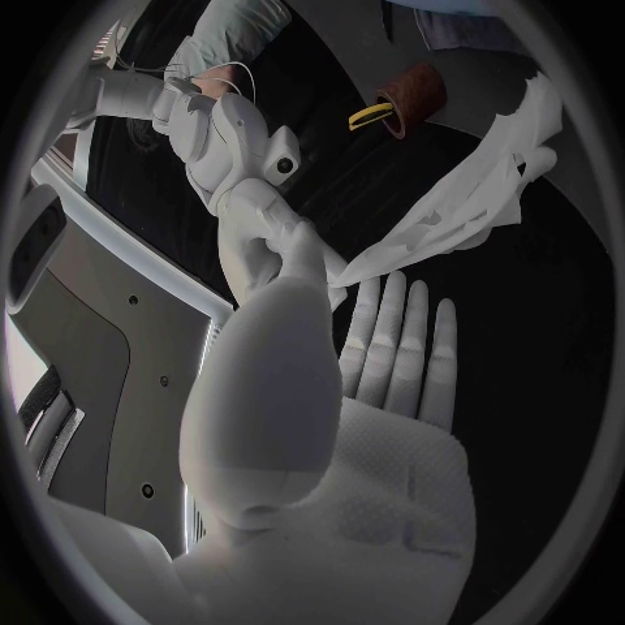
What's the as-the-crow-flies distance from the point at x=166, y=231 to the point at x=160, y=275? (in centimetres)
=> 31.8 centimetres
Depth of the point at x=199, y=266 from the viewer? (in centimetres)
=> 139.2 centimetres
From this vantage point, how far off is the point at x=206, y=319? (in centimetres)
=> 146.9 centimetres
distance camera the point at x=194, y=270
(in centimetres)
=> 140.8 centimetres
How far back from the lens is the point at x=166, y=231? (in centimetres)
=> 107.6 centimetres
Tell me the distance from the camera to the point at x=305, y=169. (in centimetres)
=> 104.2 centimetres
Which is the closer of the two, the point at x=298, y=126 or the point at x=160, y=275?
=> the point at x=298, y=126
